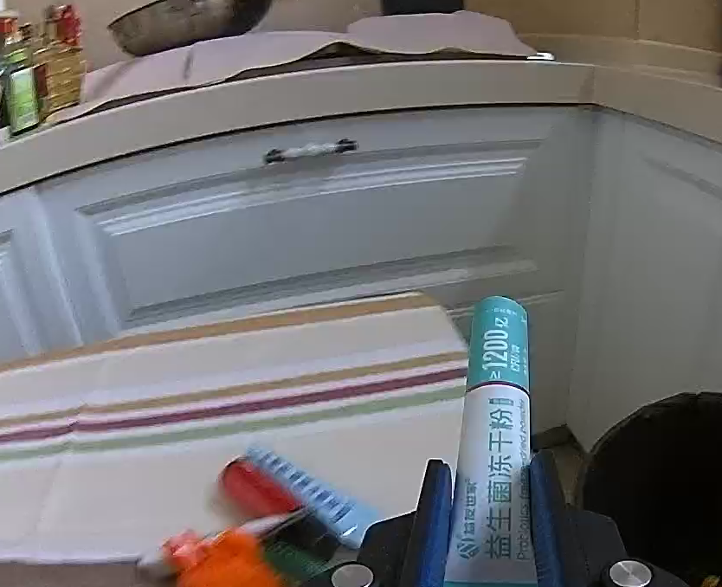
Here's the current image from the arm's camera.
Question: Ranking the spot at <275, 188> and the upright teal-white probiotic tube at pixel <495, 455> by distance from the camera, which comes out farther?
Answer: spot at <275, 188>

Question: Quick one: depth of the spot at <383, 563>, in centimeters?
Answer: 8.3

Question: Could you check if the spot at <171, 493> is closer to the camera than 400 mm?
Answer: yes

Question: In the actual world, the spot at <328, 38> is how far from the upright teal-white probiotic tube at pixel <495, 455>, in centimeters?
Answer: 69.1

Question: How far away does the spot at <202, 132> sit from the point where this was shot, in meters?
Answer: 0.639

